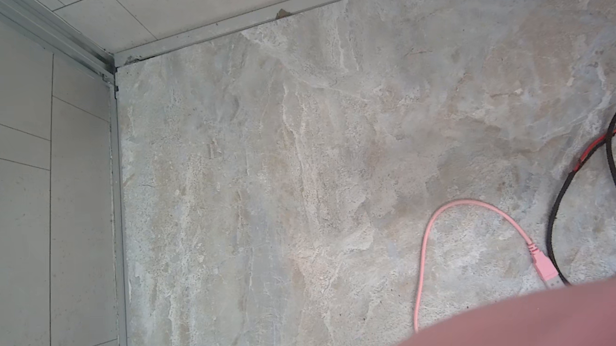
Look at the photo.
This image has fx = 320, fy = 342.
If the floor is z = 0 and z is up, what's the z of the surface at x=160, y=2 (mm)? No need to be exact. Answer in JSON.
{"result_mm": 34}
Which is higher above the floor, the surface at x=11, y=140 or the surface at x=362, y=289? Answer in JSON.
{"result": "surface at x=11, y=140"}
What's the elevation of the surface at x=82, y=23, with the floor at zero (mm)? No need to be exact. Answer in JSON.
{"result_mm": 40}
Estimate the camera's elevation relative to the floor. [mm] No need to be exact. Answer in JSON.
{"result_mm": 367}
